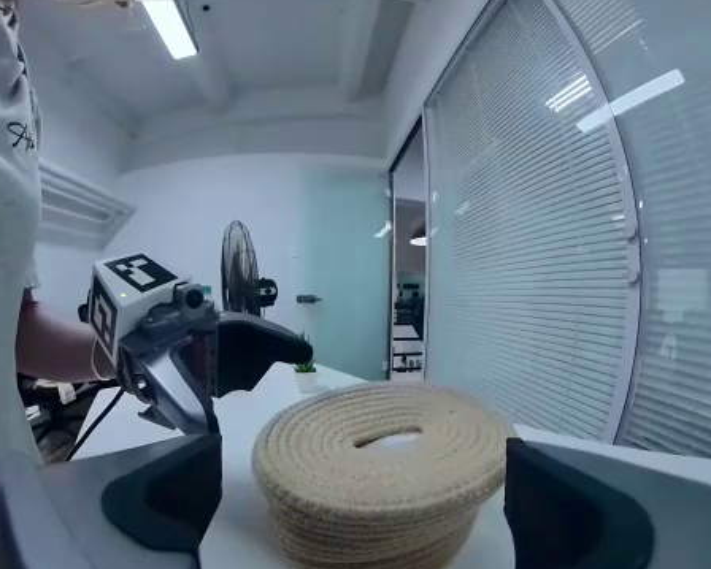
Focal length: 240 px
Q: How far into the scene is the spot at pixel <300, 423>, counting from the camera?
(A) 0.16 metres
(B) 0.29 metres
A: A
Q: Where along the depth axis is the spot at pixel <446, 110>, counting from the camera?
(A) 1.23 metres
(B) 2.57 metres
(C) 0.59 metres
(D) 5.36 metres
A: A
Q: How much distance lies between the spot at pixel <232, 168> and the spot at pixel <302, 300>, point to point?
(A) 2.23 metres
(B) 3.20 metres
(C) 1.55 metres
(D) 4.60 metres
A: C
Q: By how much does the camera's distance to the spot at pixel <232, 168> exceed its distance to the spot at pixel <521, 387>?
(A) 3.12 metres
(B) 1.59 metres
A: B
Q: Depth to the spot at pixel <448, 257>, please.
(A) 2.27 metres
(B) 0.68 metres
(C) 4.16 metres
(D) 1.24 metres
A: D
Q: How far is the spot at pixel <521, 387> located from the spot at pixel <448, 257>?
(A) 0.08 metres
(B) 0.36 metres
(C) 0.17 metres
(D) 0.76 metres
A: D
